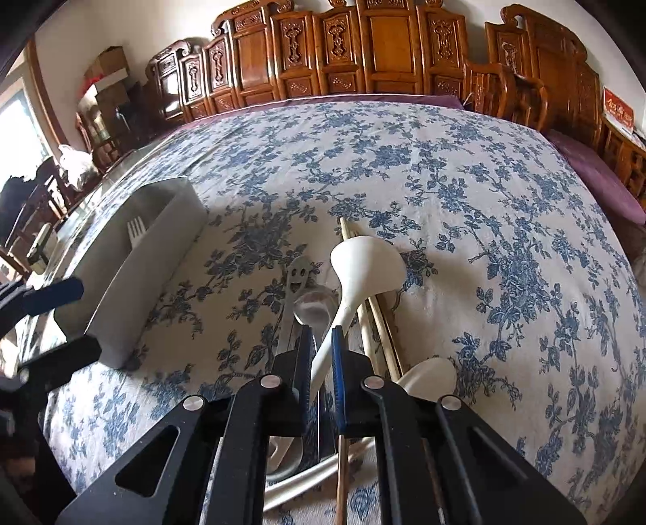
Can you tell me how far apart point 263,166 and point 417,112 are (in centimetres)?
32.9

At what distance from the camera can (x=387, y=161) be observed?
0.904ft

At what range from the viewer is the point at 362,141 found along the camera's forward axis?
0.320m

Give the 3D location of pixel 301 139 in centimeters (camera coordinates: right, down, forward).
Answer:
(-3.2, -21.2, 35.6)

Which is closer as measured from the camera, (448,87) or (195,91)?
(448,87)

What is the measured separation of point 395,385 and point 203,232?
0.245 m

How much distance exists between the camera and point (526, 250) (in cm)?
16.7

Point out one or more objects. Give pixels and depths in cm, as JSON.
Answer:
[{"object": "smiley-faced metal handle", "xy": [299, 275], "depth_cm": 19.0}, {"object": "grey tray", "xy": [178, 226], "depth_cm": 21.4}, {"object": "white plastic fork", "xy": [136, 231], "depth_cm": 24.2}, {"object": "white ladle-shaped spoon", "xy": [365, 267], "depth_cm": 15.0}]

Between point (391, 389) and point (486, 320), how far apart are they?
11.2cm

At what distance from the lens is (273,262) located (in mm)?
203

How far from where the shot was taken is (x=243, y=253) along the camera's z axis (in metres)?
0.216

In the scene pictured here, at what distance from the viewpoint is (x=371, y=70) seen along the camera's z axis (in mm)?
834

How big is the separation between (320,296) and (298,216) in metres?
0.097

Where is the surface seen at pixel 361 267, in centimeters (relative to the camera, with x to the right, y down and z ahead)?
(2.4, -0.3, 15.0)

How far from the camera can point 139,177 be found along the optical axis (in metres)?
0.451

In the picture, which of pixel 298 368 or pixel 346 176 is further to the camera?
pixel 346 176

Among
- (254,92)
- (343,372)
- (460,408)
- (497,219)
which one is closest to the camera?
(460,408)

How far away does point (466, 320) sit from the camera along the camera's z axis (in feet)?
0.475
